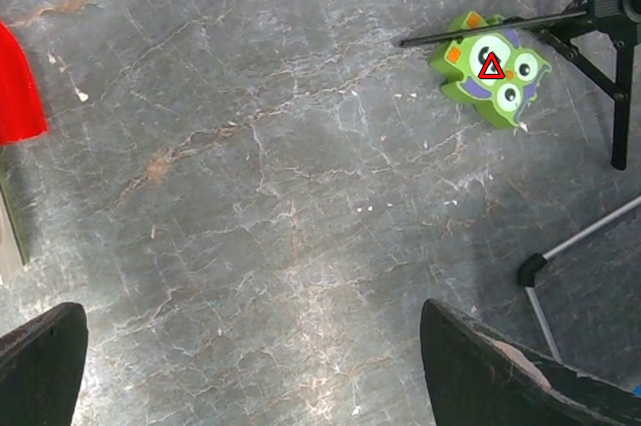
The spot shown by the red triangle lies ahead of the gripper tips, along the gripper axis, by 23.2 centimeters.
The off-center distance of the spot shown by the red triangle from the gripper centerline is 14.9 centimeters to the right.
